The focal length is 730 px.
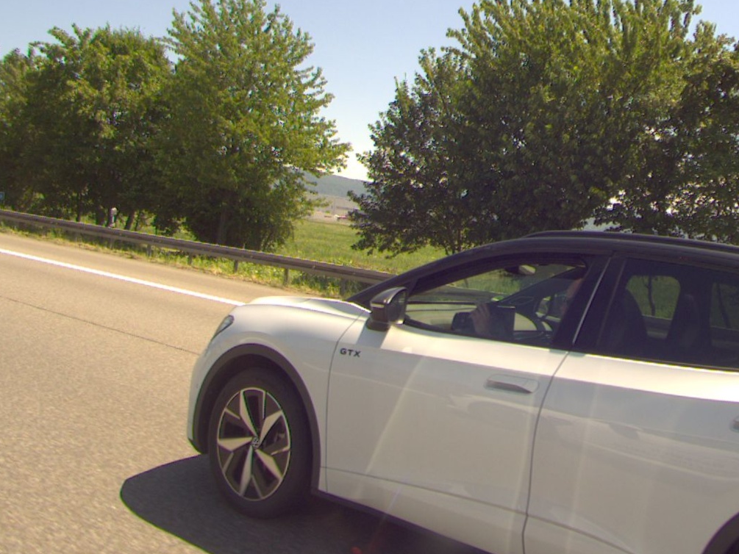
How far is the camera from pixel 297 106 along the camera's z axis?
28752mm

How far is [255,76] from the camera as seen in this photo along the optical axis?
30.3 metres

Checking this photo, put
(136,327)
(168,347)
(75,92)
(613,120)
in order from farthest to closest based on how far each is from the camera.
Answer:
1. (75,92)
2. (613,120)
3. (136,327)
4. (168,347)

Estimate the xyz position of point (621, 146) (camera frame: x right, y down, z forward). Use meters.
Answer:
(6.25, -3.13, 17.22)

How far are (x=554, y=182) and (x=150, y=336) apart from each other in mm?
11033

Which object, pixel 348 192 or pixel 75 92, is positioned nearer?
pixel 348 192

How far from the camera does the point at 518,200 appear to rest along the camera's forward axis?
60.6 ft

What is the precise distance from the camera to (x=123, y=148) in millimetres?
31795

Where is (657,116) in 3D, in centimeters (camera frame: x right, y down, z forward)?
(696, -376, 1661)

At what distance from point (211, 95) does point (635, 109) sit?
16.3 m

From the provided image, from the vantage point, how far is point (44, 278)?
48.2 feet

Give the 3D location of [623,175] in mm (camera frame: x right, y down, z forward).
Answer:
(6167, -2391, 16908)

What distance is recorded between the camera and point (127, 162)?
32460mm

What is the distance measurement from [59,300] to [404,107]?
12.6 metres

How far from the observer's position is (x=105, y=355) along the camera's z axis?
7.87m

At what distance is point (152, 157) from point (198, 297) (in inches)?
681

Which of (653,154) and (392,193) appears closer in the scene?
(653,154)

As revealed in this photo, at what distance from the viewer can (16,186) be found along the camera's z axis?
125ft

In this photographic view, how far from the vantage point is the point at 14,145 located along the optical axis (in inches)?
1470

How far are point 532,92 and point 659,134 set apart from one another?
3.48 meters

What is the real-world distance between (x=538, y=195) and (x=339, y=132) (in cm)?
1375

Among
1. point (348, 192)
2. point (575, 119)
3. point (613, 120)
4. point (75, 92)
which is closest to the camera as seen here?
point (575, 119)
